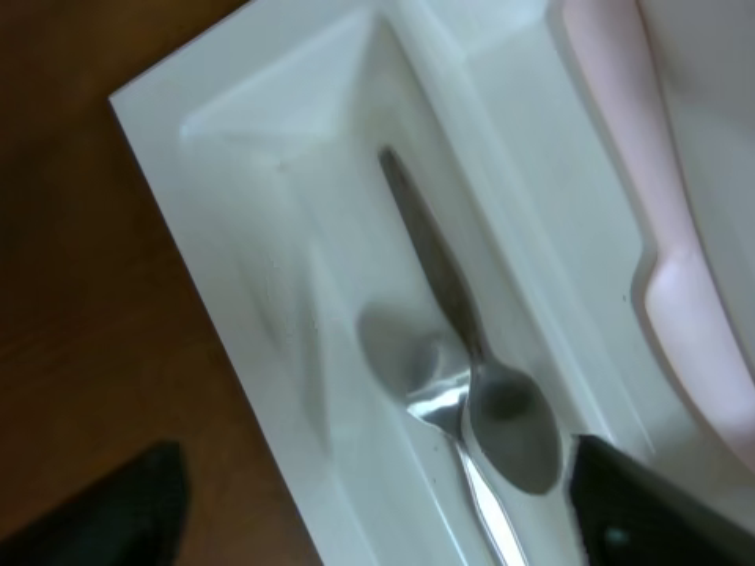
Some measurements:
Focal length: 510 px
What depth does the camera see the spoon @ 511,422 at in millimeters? 180 millimeters
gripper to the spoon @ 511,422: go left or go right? right
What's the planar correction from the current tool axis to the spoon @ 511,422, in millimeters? right: 47 millimeters, down: 51 millimeters
